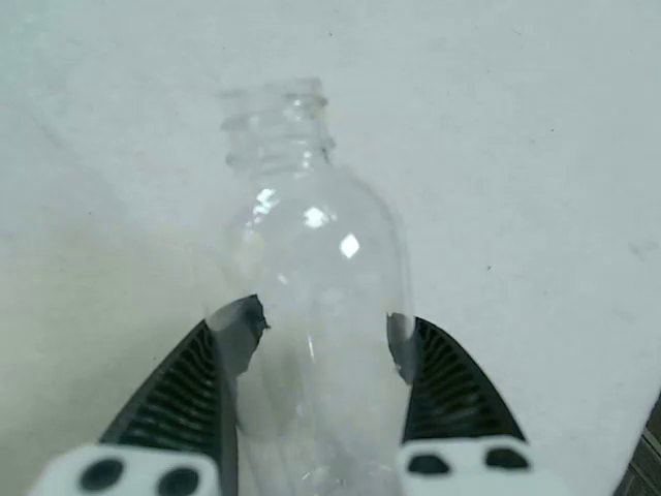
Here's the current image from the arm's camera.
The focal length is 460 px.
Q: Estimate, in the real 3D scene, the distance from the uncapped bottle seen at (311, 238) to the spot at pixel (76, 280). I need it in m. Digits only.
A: 0.068
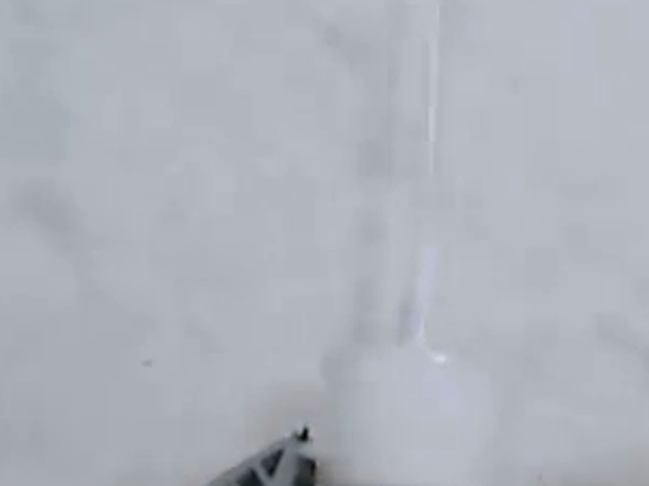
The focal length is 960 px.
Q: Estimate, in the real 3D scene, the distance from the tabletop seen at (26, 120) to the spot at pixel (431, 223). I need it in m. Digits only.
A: 0.064
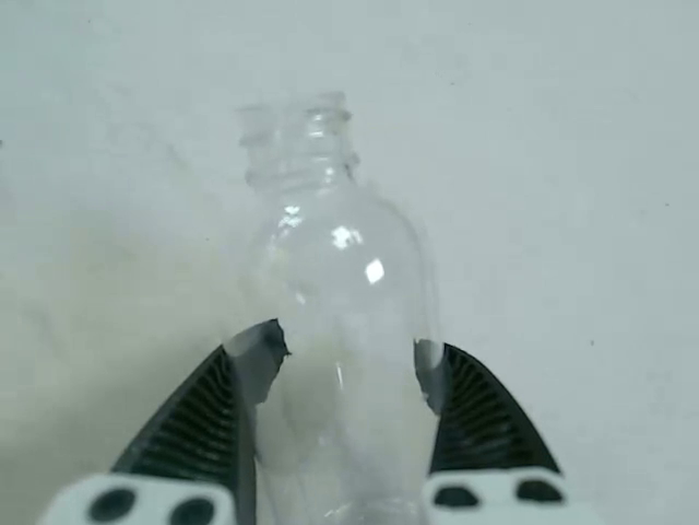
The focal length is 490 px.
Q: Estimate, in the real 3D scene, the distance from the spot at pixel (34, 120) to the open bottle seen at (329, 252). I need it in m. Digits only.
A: 0.086
